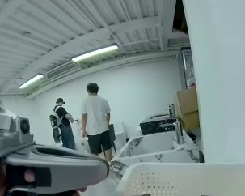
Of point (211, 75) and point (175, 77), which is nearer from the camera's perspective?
point (211, 75)

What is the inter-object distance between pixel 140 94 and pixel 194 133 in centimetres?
271.6

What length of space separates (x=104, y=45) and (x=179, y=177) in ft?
11.109

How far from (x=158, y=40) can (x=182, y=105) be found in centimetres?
269.6

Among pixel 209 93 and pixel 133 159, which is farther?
pixel 133 159

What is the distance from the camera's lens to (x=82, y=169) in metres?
0.113

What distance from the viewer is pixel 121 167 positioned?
0.573 meters

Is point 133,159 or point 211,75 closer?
point 211,75

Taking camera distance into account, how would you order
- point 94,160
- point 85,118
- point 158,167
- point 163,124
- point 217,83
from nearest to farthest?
1. point 94,160
2. point 158,167
3. point 217,83
4. point 163,124
5. point 85,118

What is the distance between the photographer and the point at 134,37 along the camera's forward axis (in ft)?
10.679

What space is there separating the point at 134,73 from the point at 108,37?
1.384m

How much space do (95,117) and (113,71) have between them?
91.83 inches

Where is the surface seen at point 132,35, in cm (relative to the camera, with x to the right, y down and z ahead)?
(17.2, -155.4, 314.6)

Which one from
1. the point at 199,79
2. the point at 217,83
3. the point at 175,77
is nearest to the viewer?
the point at 217,83

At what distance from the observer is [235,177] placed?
144mm

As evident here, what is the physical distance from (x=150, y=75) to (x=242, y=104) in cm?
379.0

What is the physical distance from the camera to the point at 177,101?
135.7 centimetres

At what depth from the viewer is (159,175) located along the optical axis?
20.4 centimetres

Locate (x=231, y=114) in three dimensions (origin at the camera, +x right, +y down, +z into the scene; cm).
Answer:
(27.6, 2.3, 23.3)

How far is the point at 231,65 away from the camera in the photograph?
0.776 feet

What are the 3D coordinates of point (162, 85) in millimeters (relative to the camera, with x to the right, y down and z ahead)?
(1178, -423, 3759)

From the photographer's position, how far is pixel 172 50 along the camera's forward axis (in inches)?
140.03

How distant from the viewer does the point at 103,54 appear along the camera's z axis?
4092 mm
